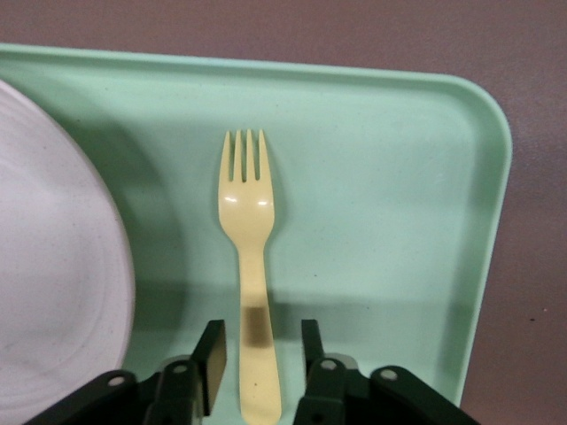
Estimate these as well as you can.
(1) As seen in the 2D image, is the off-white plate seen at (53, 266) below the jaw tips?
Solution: No
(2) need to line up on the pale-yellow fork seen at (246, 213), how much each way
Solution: Left 0.3 inches; up 2.3 inches
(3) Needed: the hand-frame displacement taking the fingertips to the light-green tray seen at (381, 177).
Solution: Right 2.2 inches; up 3.0 inches; forward 0.4 inches
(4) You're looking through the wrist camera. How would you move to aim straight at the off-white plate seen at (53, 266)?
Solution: Left 4.4 inches; up 1.2 inches
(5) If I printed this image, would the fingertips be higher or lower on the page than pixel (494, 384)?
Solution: Higher
